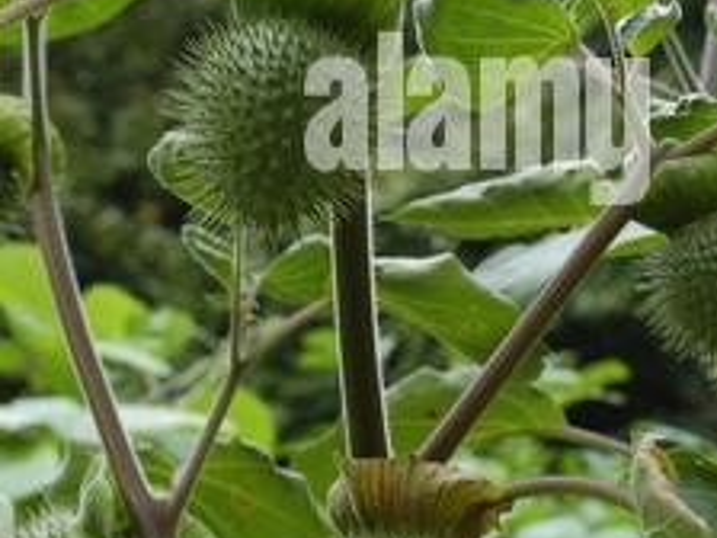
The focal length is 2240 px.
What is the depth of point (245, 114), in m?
0.323
